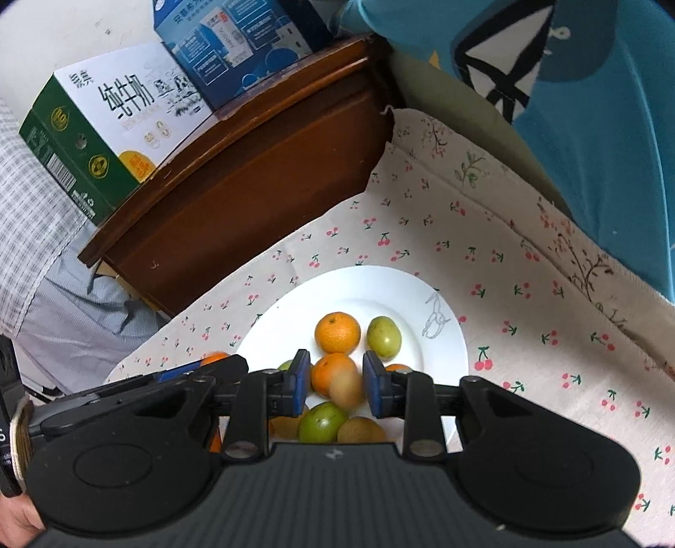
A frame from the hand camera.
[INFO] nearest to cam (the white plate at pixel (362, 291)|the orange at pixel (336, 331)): The orange.
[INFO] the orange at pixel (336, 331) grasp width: 34 millimetres.
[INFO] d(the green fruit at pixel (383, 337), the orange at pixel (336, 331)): 35 millimetres.
